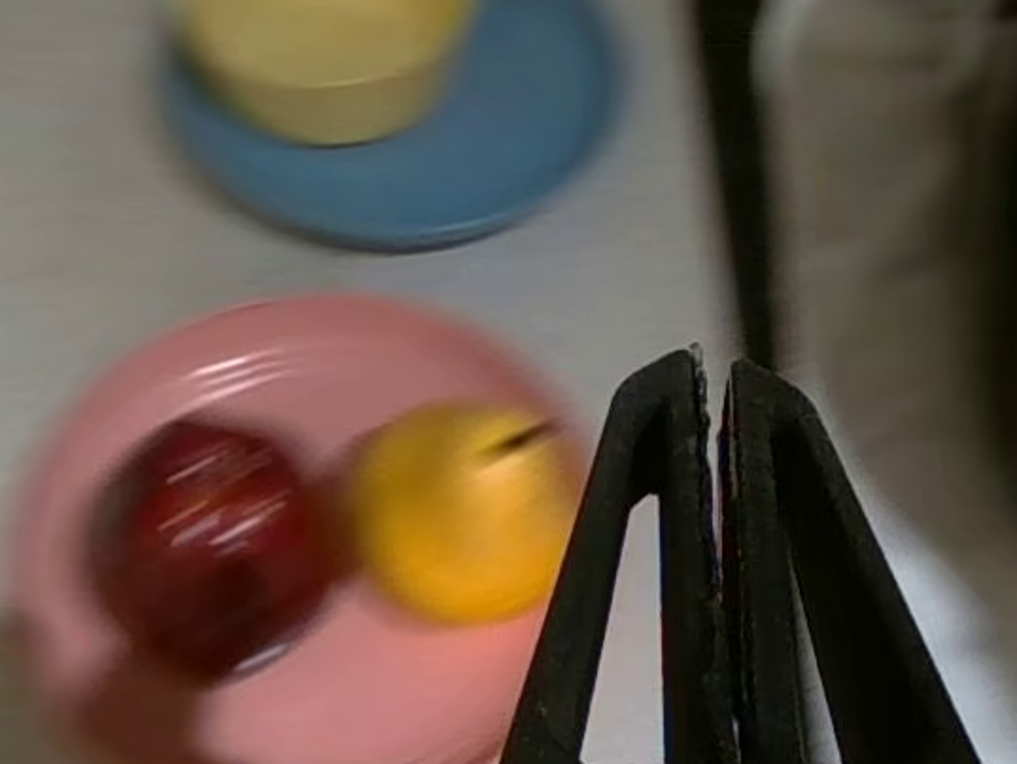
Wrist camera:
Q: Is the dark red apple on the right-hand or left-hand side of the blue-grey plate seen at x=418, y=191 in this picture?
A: Left
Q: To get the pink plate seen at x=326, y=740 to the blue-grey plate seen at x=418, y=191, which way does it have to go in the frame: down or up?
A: Up
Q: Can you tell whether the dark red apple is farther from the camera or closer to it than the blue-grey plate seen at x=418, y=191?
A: Closer
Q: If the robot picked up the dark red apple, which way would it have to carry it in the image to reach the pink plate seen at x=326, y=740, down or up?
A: Down
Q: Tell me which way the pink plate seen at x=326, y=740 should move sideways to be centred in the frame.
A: Right
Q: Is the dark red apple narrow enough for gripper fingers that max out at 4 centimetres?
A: No
